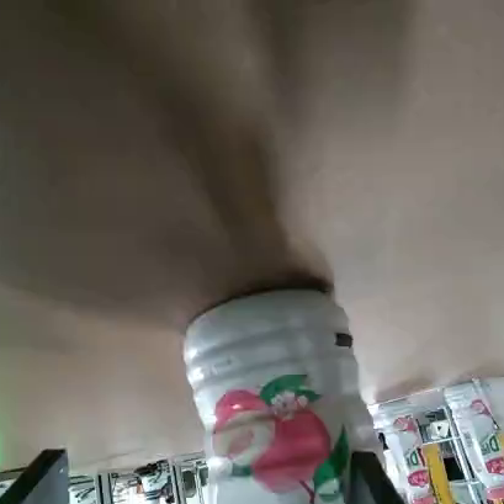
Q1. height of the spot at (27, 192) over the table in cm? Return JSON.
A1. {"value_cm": 0.0}

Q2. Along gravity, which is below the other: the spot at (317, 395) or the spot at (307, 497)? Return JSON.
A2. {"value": "spot at (317, 395)"}

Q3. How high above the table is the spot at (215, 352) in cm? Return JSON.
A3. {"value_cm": 1.7}

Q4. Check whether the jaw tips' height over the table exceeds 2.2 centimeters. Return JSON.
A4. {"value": true}

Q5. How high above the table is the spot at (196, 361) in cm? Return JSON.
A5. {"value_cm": 1.7}

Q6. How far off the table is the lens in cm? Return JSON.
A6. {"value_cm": 5.4}

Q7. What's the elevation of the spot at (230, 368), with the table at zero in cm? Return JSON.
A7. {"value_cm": 2.3}

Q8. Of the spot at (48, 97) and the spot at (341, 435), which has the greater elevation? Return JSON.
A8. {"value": "spot at (341, 435)"}

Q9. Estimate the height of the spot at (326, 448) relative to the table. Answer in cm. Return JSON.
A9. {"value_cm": 5.5}

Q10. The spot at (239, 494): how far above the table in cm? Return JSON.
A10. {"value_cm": 6.3}

